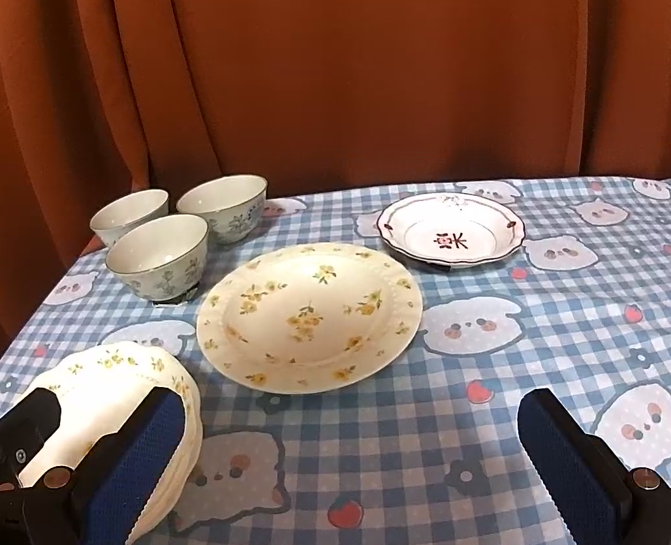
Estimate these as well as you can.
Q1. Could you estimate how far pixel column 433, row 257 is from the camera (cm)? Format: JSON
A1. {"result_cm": 41.6}

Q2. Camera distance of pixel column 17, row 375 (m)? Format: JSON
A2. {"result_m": 0.349}

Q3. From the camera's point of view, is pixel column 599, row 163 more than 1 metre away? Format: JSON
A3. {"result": false}

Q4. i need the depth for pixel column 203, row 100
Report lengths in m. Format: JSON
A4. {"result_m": 0.532}

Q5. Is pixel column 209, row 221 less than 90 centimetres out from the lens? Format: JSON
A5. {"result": true}

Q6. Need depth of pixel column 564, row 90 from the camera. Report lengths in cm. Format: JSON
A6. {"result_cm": 50.0}

